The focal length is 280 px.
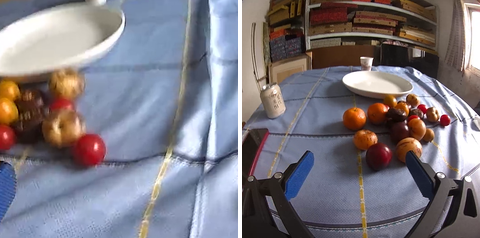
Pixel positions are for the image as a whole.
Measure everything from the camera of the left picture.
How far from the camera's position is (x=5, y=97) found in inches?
13.55

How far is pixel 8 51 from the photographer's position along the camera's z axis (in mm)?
486

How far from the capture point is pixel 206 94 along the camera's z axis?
0.294 meters

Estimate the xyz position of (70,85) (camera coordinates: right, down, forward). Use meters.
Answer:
(-0.058, -0.040, 0.331)

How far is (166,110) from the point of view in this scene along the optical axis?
0.307 metres

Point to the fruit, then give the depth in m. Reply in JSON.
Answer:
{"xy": [0, 129], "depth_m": 0.293}

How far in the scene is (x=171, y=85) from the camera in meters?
0.337

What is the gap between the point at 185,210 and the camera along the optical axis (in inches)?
8.24

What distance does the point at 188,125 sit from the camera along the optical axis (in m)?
0.269

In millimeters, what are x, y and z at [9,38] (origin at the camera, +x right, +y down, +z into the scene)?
(-216, -152, 503)

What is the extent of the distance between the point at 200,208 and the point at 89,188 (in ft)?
0.312

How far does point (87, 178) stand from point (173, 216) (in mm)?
89

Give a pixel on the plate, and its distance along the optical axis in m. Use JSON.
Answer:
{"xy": [54, 42], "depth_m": 0.483}

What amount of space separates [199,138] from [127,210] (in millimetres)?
97

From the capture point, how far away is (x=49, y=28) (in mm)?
530

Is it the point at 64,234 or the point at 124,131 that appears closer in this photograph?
the point at 64,234

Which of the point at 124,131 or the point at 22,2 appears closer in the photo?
the point at 124,131

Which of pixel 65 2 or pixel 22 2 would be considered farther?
pixel 22 2

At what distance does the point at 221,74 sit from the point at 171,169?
0.511ft
